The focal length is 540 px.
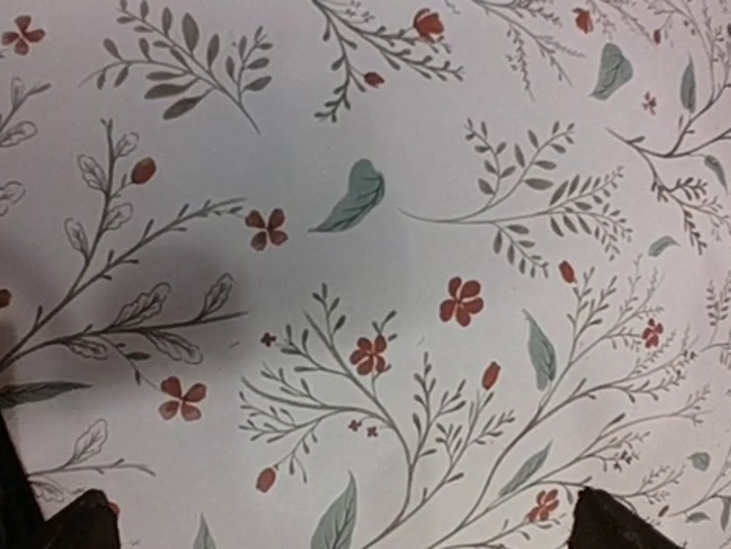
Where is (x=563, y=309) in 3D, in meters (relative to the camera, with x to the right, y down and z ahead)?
(0.075, 0.014, 0.192)

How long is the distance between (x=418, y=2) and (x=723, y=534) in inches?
13.57

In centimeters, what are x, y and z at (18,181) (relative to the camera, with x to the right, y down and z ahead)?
(-9.4, -2.5, 12.3)

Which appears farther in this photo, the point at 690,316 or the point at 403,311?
the point at 690,316

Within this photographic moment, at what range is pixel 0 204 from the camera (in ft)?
0.40

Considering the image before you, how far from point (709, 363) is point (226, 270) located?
23.8 centimetres

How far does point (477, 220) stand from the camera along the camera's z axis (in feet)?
0.58

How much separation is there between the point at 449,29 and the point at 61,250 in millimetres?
142

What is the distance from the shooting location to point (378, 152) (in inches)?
6.35

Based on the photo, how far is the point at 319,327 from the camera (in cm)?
15.7

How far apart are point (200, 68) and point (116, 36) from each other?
0.03m

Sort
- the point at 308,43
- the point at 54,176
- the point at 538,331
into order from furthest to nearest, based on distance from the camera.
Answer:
the point at 538,331 → the point at 308,43 → the point at 54,176

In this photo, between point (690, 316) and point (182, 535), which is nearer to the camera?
point (182, 535)

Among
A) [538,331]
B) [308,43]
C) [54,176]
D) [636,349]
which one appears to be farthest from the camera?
[636,349]

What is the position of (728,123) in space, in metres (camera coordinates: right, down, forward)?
(0.198, -0.080, 0.237)

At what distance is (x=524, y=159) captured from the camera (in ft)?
0.60

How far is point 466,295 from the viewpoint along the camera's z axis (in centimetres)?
17.5

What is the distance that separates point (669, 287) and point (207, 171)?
0.654ft

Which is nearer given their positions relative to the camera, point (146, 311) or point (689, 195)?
point (146, 311)

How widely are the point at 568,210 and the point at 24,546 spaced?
0.633ft

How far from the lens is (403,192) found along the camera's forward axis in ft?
0.54

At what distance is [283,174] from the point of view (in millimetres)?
151

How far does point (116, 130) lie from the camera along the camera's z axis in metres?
0.13
